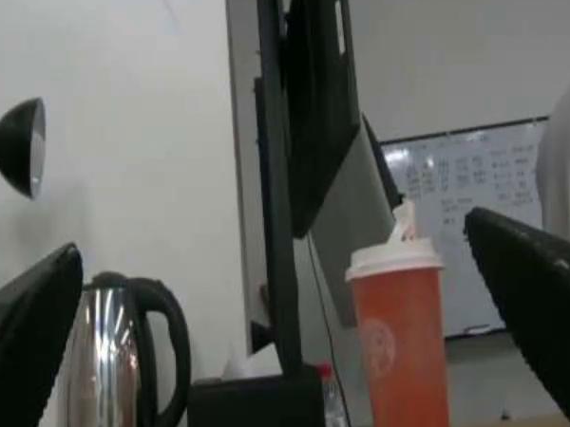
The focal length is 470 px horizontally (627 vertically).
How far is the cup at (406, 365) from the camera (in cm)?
40.4
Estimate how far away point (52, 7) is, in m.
0.945
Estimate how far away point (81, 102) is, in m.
0.912
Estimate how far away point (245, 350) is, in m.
0.829
